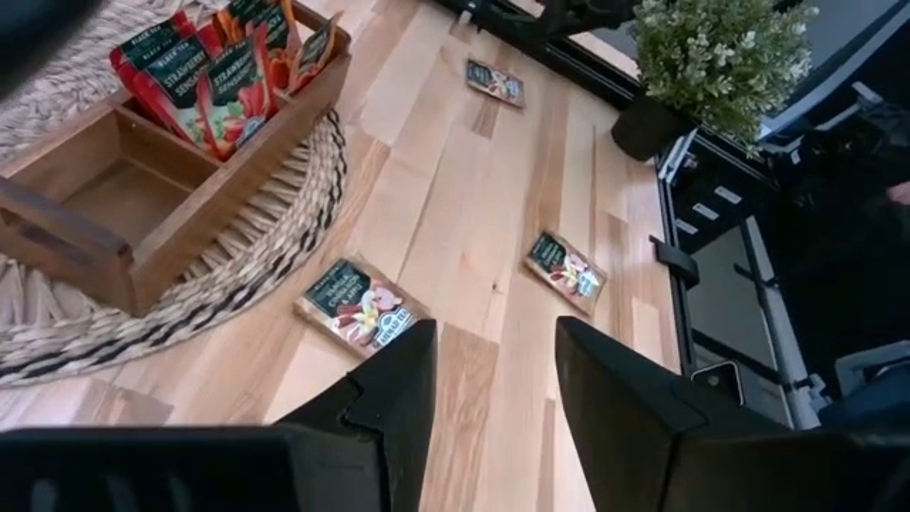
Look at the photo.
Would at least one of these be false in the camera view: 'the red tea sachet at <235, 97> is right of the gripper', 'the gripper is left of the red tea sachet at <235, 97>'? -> yes
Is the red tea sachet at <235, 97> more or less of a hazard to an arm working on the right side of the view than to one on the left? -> less
